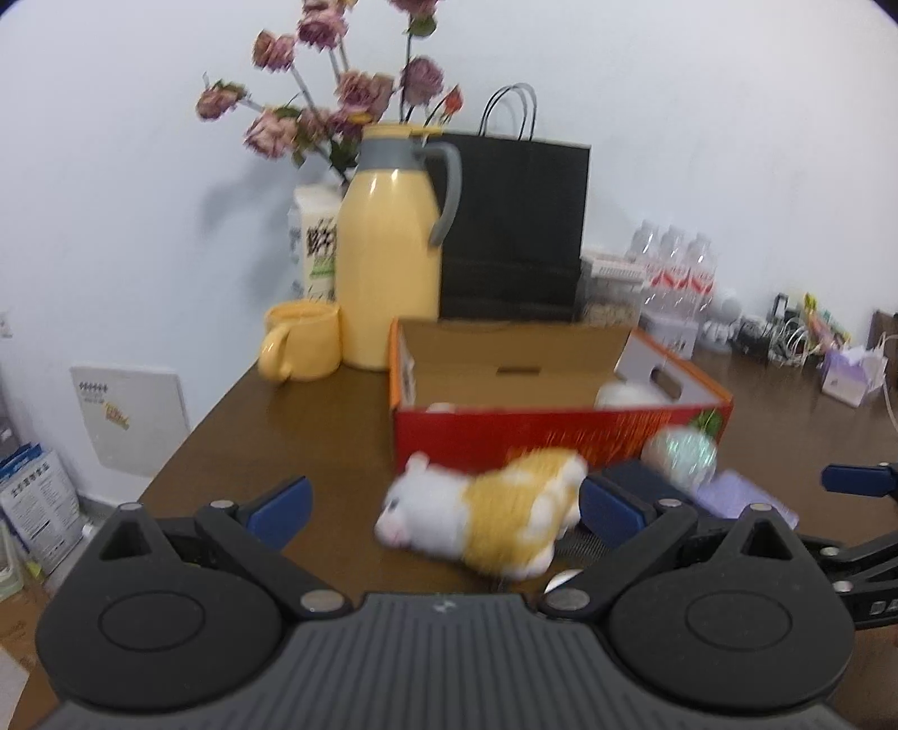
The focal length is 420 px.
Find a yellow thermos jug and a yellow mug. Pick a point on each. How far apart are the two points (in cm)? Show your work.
Yellow thermos jug: at (391, 226), depth ≈ 47.2 cm
Yellow mug: at (301, 348), depth ≈ 48.3 cm
Difference in the image plane ≈ 18.0 cm
Depth difference = 48.3 − 47.2 = 1.1 cm
Distance = √(difference in the image plane² + depth difference²) = √(18.0² + 1.1²) = 18.0 cm
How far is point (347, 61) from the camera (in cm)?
58.6
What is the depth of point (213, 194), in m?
0.680
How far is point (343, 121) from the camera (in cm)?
46.2
